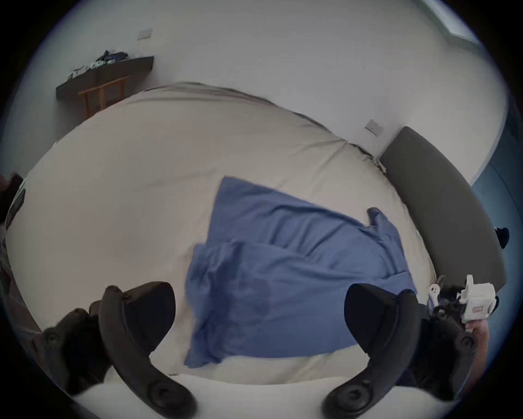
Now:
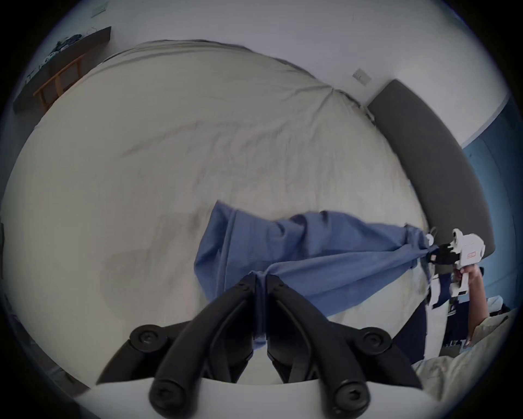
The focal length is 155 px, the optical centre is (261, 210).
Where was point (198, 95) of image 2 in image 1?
[216, 146]
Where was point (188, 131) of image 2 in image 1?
[201, 178]
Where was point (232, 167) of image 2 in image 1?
[231, 214]
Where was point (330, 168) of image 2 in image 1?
[327, 221]
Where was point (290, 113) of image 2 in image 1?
[296, 167]
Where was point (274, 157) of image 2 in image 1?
[271, 209]
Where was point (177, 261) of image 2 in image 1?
[169, 279]
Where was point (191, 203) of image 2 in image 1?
[191, 237]
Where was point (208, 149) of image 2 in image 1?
[215, 196]
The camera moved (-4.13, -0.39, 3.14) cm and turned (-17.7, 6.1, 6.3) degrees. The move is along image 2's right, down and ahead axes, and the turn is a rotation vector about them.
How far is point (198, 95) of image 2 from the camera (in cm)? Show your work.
In image 1: (216, 146)
Lens distortion: too large to triangulate
Estimated depth ~ 27.7 cm
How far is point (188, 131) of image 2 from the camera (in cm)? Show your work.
In image 1: (201, 178)
Lens distortion: too large to triangulate
Estimated depth ~ 22.7 cm
